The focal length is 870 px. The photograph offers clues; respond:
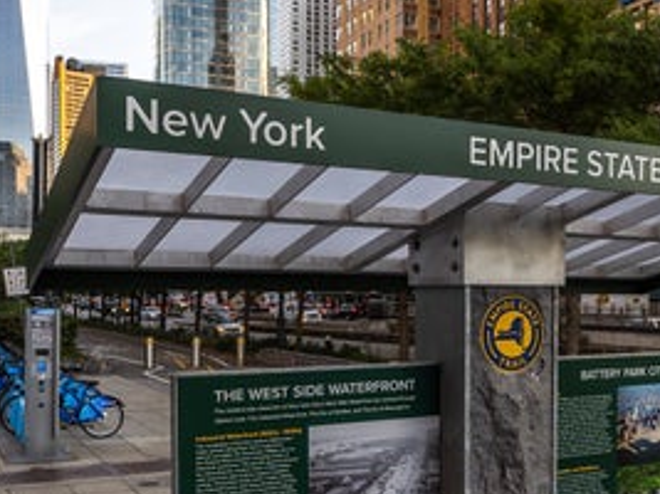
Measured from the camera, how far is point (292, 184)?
319 centimetres

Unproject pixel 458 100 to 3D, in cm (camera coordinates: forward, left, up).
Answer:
(1895, -288, 321)

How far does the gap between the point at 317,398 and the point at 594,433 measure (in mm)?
1435

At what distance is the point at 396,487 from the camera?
347cm

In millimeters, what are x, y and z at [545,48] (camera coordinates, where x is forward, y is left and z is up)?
(16329, -4156, 3809)

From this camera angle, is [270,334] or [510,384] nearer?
[510,384]

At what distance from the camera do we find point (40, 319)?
14601mm

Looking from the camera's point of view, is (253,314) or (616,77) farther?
(253,314)

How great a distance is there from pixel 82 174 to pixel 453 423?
5.57 feet

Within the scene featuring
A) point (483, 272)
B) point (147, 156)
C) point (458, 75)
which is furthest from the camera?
point (458, 75)

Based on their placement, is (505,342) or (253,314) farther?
(253,314)

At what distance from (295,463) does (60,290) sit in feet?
5.79

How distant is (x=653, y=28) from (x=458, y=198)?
1384cm

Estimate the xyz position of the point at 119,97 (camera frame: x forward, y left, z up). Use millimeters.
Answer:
(2451, 534, 394)

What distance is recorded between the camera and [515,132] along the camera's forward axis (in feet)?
9.57

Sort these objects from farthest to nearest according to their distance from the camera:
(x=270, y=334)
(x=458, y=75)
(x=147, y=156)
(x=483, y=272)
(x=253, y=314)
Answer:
(x=253, y=314) → (x=270, y=334) → (x=458, y=75) → (x=483, y=272) → (x=147, y=156)

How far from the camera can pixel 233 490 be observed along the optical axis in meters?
3.17

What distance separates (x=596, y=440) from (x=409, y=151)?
1887 mm

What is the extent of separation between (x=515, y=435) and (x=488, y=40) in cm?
1459

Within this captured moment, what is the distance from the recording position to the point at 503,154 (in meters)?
2.99

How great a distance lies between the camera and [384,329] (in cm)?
5066

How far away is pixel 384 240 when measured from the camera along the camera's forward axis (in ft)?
13.5

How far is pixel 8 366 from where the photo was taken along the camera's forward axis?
1863 centimetres
